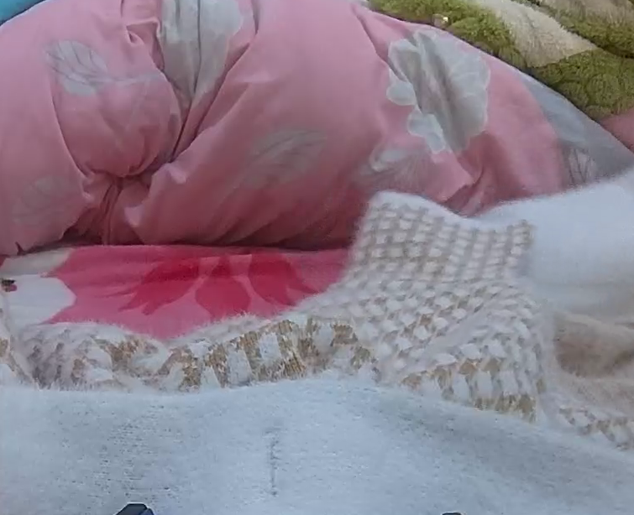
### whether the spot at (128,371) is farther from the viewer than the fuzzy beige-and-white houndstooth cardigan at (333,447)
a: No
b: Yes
b

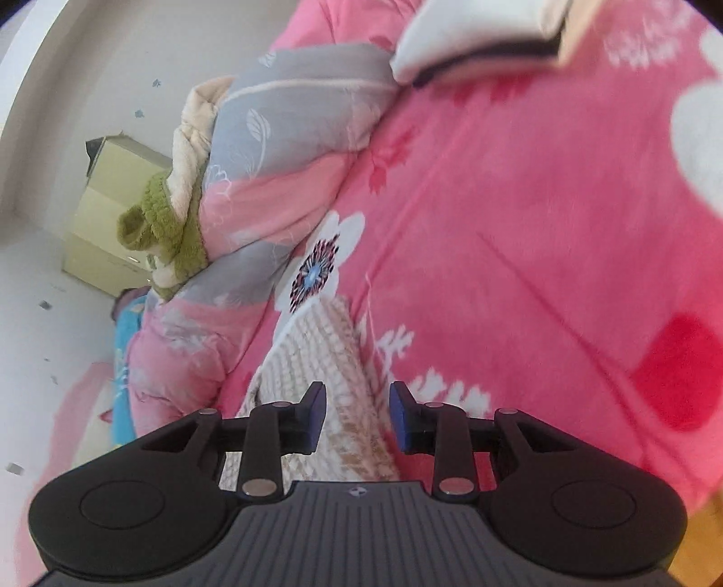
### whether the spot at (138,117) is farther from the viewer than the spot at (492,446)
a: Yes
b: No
a

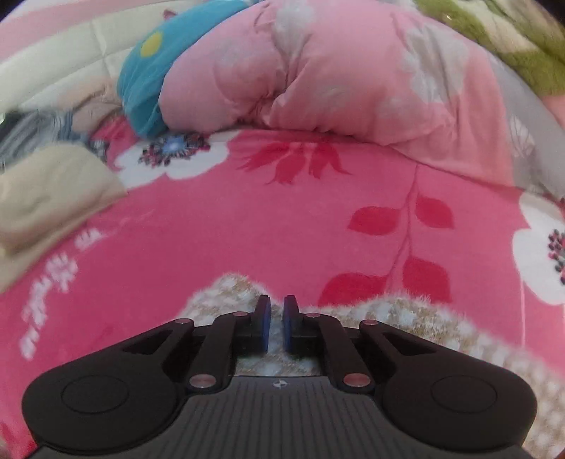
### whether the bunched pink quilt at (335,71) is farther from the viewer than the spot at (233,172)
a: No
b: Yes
a

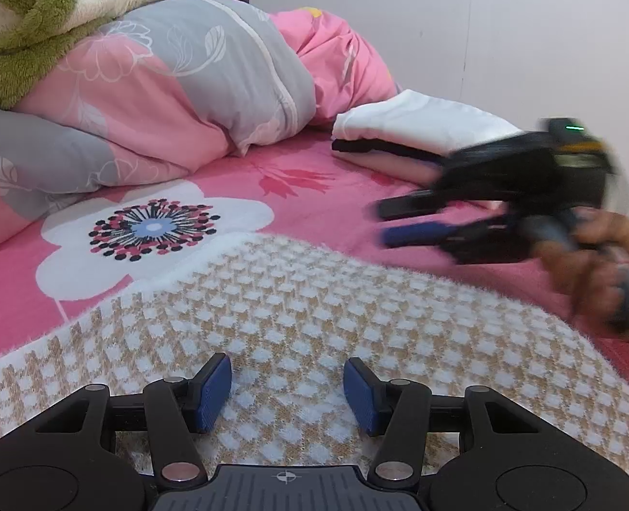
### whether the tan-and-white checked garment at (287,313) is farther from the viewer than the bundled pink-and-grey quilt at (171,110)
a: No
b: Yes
a

